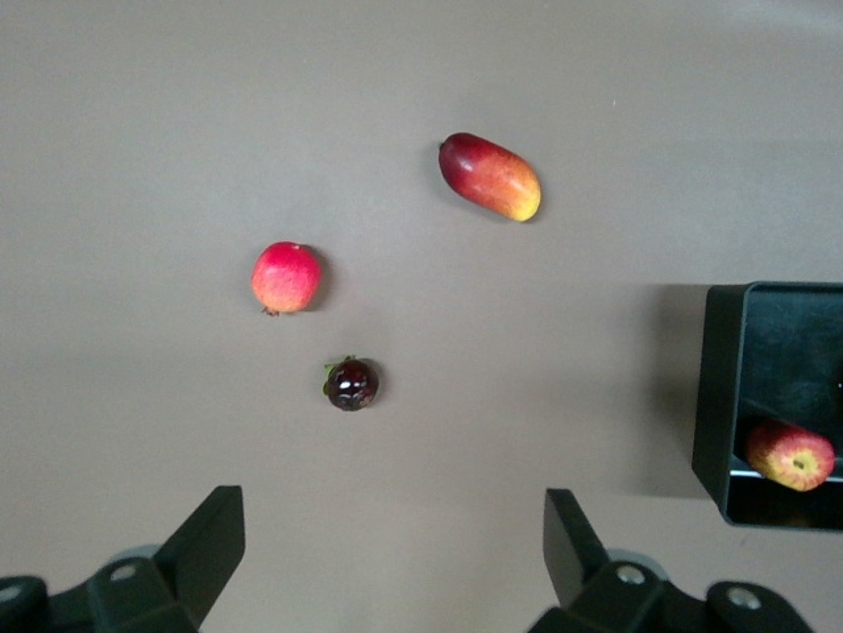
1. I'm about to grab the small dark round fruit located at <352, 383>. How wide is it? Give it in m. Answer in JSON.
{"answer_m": 0.062}
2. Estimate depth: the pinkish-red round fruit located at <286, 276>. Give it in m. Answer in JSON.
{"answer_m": 0.551}
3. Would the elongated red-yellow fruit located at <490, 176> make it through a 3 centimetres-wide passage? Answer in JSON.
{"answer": false}
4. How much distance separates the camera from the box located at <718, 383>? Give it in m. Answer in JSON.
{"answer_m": 0.526}
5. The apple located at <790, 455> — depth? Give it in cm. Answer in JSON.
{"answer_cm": 51.2}
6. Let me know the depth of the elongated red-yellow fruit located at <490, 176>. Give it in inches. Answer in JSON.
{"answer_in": 20.6}
